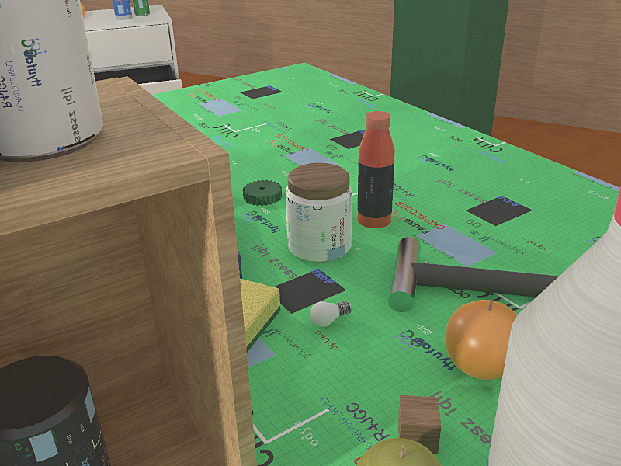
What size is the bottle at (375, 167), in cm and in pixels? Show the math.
True size ≈ 14.7 cm
Edges: (373, 228), (378, 111)
Size in pixels = √((378 − 373)² + (228 − 111)²) = 117 px
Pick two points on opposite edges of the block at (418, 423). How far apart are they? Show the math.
True size ≈ 3.2 cm
Edges: (398, 423), (440, 425)
Size in pixels = √((440 − 398)² + (425 − 423)²) = 42 px
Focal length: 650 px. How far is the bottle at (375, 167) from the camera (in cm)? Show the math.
Depth = focal length × true size ÷ size in pixels = 650 × 14.7 ÷ 117 = 81.7 cm
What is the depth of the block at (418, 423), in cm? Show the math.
Depth = focal length × true size ÷ size in pixels = 650 × 3.2 ÷ 42 = 49.5 cm
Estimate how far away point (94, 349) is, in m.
0.53
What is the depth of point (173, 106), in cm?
124.1
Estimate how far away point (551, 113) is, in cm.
316.2
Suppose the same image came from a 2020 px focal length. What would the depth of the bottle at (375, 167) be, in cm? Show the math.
Depth = focal length × true size ÷ size in pixels = 2020 × 14.7 ÷ 117 = 253.8 cm
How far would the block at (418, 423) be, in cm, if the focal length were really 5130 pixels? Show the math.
Depth = focal length × true size ÷ size in pixels = 5130 × 3.2 ÷ 42 = 390.9 cm
